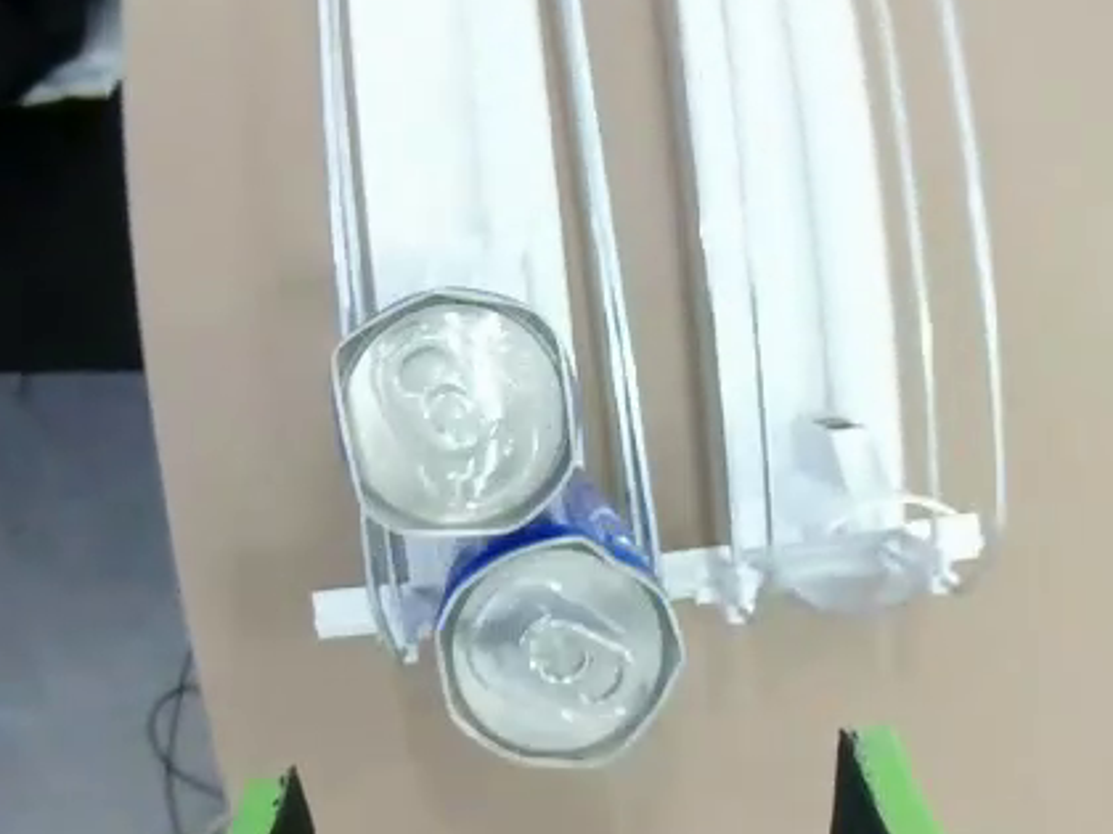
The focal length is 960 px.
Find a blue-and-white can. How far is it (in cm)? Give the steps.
Location: (557, 626)
Endpoints: (487, 539), (622, 751)
Apparent size = √((622 - 487)² + (751 - 539)²) = 251 px
Physical size ≈ 5.4 cm
Depth = focal length × physical size / apparent size = 960 × 5.4 / 251 = 20.7 cm
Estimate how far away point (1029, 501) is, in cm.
34.6
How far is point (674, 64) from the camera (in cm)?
31.3
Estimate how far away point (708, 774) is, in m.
0.36
